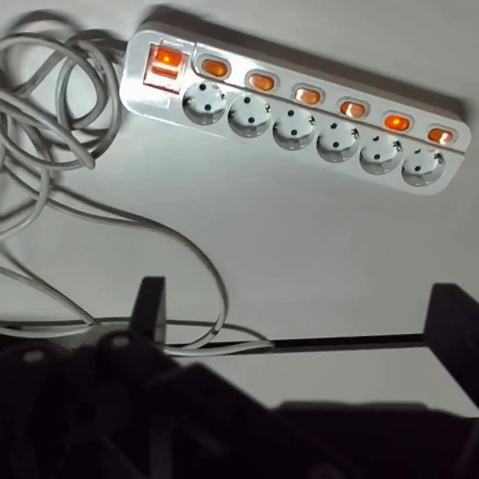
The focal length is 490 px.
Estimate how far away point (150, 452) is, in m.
0.101
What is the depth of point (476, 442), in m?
0.076
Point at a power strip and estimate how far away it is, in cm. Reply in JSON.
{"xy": [223, 92], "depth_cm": 42.8}
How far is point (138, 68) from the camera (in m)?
0.415
